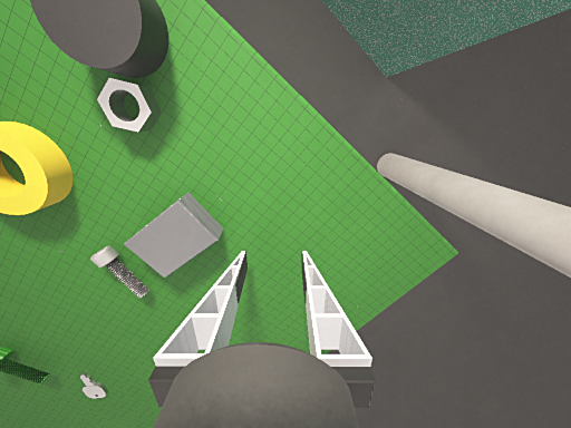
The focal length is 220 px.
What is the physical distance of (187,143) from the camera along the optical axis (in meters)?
0.152

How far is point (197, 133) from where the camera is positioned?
0.150 meters

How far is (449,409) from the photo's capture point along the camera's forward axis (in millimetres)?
1584

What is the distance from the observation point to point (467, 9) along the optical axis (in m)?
0.379

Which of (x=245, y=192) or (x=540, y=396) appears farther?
(x=540, y=396)

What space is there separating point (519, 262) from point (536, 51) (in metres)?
0.902

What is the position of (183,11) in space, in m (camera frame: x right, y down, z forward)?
(-0.057, -0.112, 0.125)

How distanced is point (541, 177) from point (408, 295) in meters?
0.746

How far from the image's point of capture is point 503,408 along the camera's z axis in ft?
5.253

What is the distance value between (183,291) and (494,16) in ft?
1.946

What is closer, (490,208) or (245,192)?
(245,192)

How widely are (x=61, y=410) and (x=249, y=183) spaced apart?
0.362m

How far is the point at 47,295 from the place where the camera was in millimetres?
198

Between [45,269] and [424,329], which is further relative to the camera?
[424,329]

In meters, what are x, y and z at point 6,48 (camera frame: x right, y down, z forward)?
(-0.160, -0.095, 0.128)

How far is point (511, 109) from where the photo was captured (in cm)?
81.8

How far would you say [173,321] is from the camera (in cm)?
21.5
